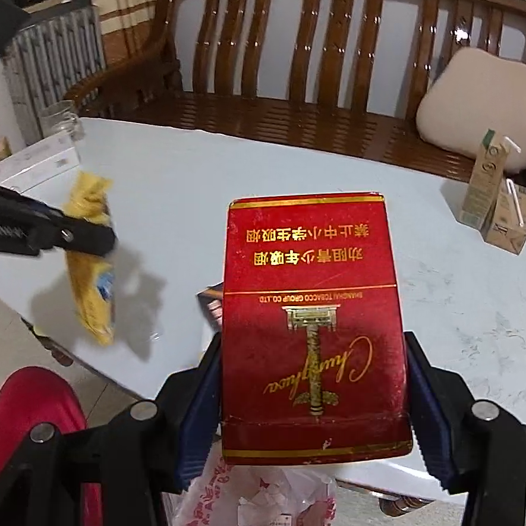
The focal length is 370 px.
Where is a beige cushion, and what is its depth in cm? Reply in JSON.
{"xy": [480, 93], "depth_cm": 101.9}
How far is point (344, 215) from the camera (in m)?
0.117
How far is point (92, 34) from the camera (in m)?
1.073
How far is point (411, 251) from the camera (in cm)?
44.5
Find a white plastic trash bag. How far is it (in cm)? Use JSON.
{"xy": [222, 515], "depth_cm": 53.4}
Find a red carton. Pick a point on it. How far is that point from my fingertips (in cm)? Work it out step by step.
Where the fingertips would meet: at (320, 352), depth ~ 12.9 cm
Red carton: at (311, 335), depth ~ 10.3 cm
Forward = object depth - fingertip depth = 10.3 - 12.9 = -2.6 cm
Right of the fingertips ~ -0.3 cm
Down from the fingertips ~ -1.3 cm
Straight-line distance = sqrt(forward**2 + right**2 + down**2) = sqrt((-2.6)**2 + (-0.3)**2 + (-1.3)**2) = 2.9 cm
